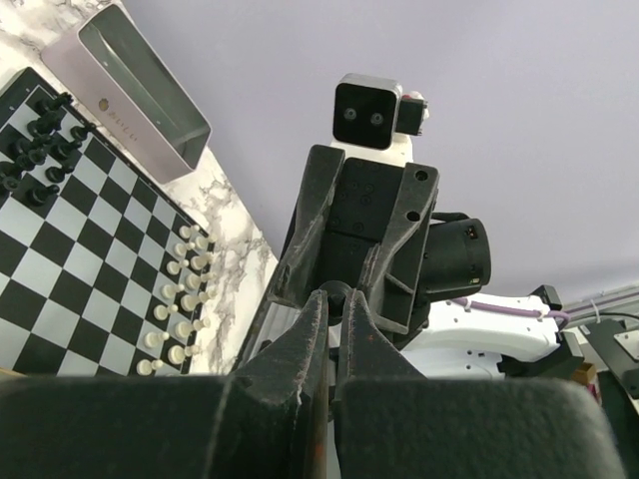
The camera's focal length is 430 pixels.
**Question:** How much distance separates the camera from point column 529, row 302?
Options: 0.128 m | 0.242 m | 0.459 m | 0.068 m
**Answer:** 0.459 m

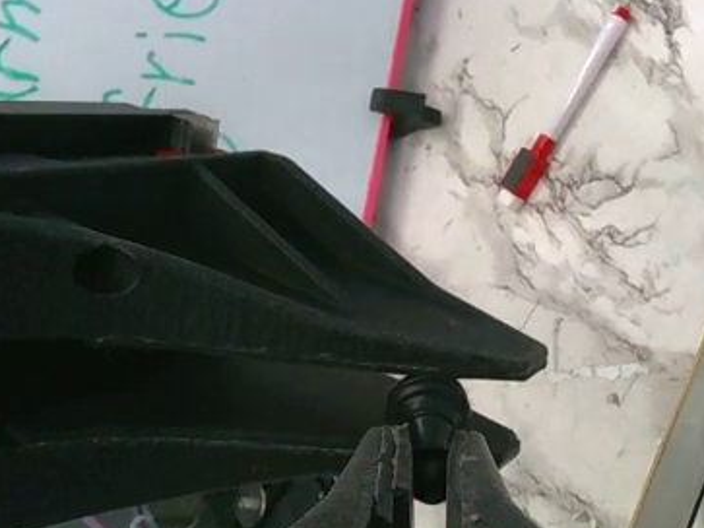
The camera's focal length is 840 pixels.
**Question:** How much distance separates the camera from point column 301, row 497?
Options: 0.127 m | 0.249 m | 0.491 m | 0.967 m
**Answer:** 0.491 m

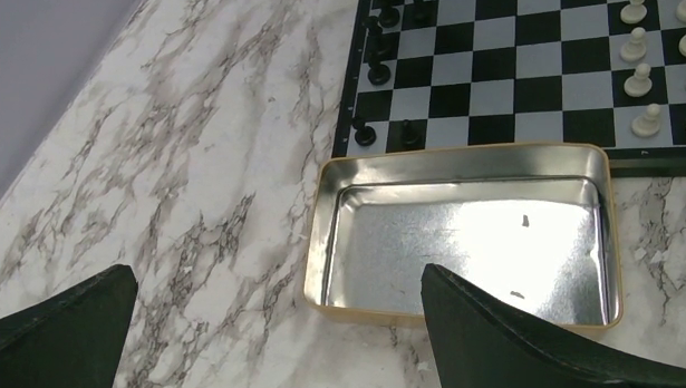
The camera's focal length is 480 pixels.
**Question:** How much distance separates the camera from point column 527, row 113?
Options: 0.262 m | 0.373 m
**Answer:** 0.373 m

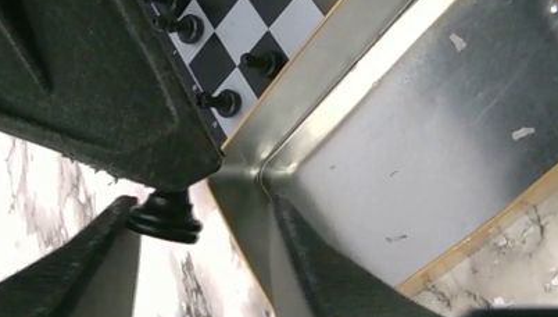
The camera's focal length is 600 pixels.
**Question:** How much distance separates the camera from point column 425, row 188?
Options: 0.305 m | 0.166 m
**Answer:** 0.305 m

